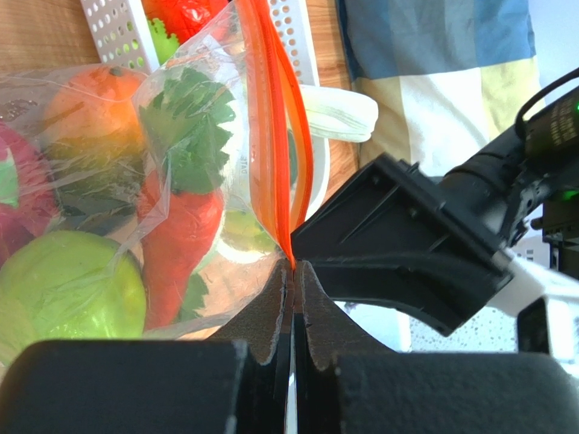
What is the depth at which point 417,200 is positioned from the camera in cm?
21.2

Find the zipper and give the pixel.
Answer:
(272, 135)

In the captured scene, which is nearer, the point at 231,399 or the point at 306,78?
the point at 231,399

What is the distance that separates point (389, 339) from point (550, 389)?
102.3 centimetres

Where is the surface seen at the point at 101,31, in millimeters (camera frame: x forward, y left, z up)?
(295, 141, 139)

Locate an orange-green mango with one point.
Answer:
(86, 113)

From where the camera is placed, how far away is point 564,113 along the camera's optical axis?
0.669 ft

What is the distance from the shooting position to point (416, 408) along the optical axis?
0.100ft

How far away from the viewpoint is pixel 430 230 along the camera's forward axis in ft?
0.68

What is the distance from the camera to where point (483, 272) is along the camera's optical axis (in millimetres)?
191

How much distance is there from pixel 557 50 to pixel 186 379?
875 mm

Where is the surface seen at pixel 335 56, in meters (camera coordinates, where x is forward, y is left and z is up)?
(0.704, -0.083, 0.289)

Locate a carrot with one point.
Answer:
(177, 244)

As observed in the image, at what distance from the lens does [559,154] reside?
0.681 feet

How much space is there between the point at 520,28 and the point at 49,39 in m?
0.69

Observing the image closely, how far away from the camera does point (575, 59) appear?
0.68 metres

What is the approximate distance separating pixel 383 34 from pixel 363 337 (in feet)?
2.26

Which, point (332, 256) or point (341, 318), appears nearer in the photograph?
point (341, 318)

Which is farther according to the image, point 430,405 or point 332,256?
point 332,256

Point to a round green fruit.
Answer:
(59, 289)

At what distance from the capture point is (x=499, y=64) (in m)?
0.65
